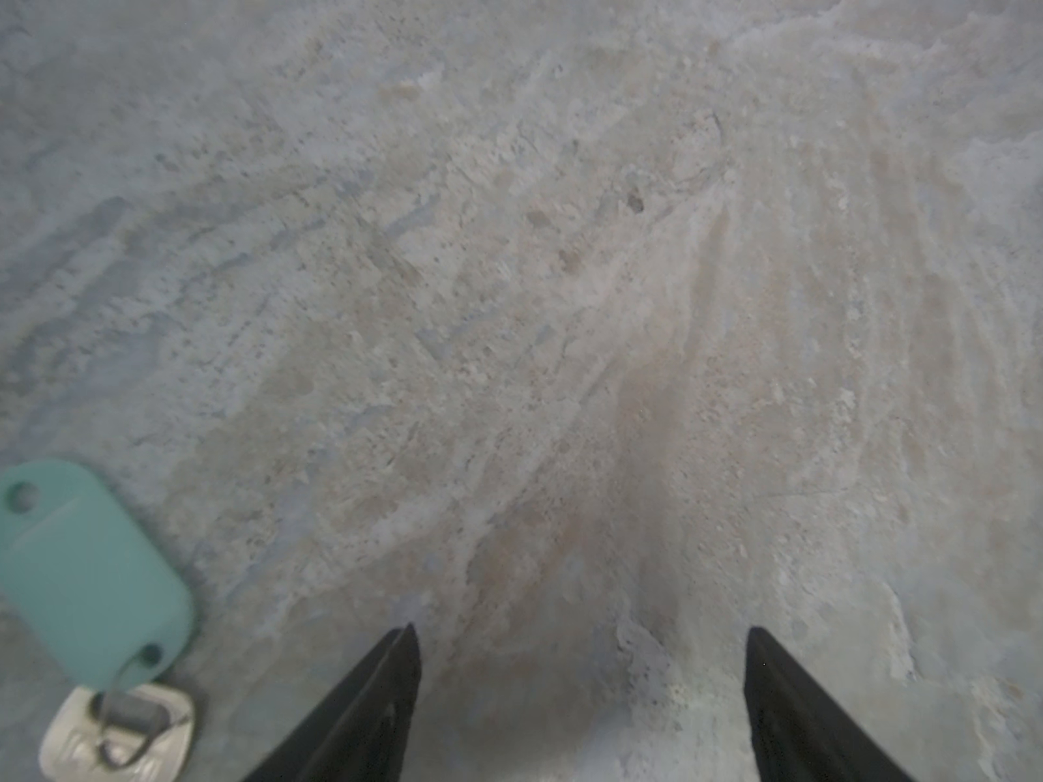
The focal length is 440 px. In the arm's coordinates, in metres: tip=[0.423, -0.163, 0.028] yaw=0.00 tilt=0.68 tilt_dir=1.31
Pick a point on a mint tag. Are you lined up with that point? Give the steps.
Mint tag: pixel (85, 569)
Spot straight below the gripper: (570, 628)
Error right in the picture ≈ -0.100 m
Error up in the picture ≈ 0.017 m
Picture right, in the arm's axes = (cos(yaw), sin(yaw)) = (cos(0.00), sin(0.00)) = (1.000, 0.000)
Picture up, in the arm's axes = (-sin(yaw), cos(yaw)) = (0.000, 1.000)
Move = error right * picture right + error up * picture up = -0.100 * (1.000, 0.000) + 0.017 * (0.000, 1.000) = (-0.100, 0.017) m
Goal = tip + move = (0.423, -0.163) + (-0.100, 0.017) = (0.323, -0.146) m
Length of the move = sqrt((-0.100)^2 + 0.017^2) = 0.101 m
Lined up (within 0.02 m)? 0.101 >= 0.02, so no
